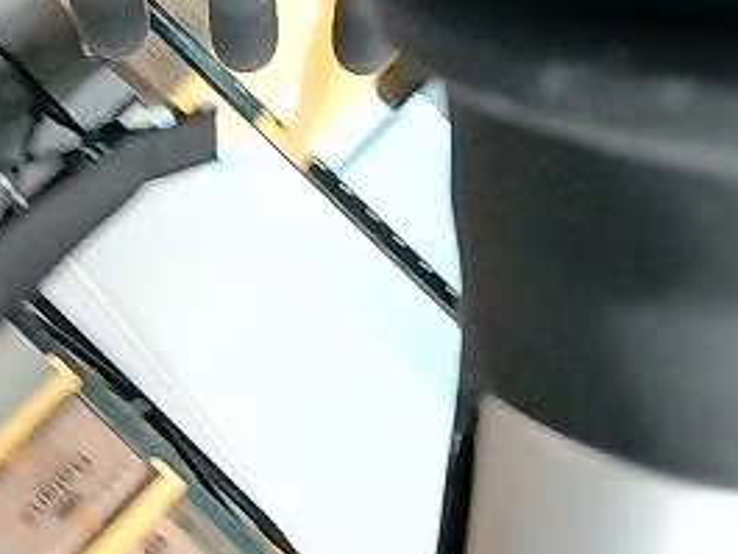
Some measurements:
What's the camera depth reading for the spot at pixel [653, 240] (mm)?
Around 64 mm
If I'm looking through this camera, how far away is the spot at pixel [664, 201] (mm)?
Around 61 mm
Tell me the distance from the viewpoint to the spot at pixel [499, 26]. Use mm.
Around 61 mm
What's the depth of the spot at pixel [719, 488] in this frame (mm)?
Around 74 mm
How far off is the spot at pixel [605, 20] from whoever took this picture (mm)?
Around 57 mm
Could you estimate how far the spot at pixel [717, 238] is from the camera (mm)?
Around 62 mm
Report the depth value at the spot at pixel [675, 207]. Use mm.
Around 61 mm
